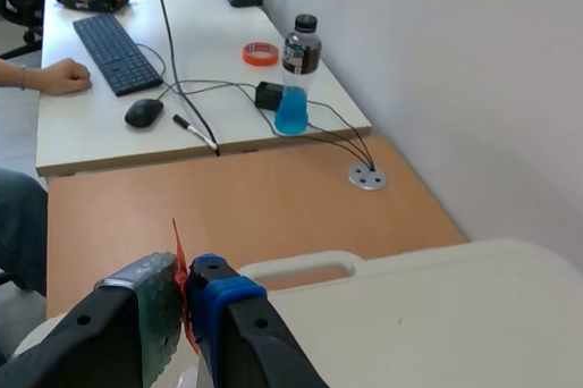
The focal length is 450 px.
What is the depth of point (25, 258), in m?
1.181
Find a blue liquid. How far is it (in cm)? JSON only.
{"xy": [292, 116], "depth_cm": 90.5}
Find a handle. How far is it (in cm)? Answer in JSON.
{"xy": [347, 262], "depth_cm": 44.3}
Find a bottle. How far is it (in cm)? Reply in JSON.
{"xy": [302, 53], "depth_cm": 78.7}
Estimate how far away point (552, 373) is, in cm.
36.8
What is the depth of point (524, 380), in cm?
36.4
